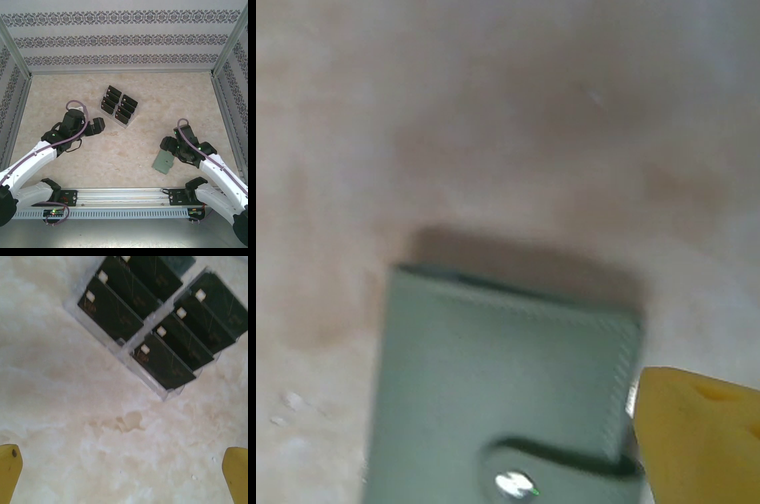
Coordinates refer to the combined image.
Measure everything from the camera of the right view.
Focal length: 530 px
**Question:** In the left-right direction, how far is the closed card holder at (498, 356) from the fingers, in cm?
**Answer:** Right 1.7 cm

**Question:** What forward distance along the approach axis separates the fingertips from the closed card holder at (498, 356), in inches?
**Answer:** About 1.9 in

